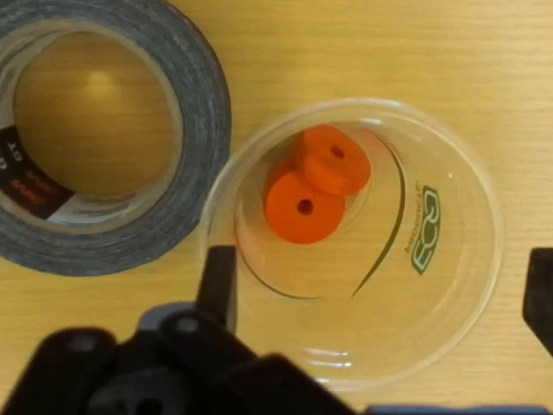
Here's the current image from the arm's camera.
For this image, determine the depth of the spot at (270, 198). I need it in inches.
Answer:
~10.3 inches.
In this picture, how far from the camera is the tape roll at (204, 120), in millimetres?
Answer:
~234 millimetres.
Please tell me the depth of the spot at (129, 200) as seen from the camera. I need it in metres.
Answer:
~0.266 metres.
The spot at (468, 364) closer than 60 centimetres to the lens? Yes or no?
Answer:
Yes.
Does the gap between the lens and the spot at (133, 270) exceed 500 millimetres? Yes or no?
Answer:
No.
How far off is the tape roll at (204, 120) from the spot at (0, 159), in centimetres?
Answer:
~8.9 centimetres.
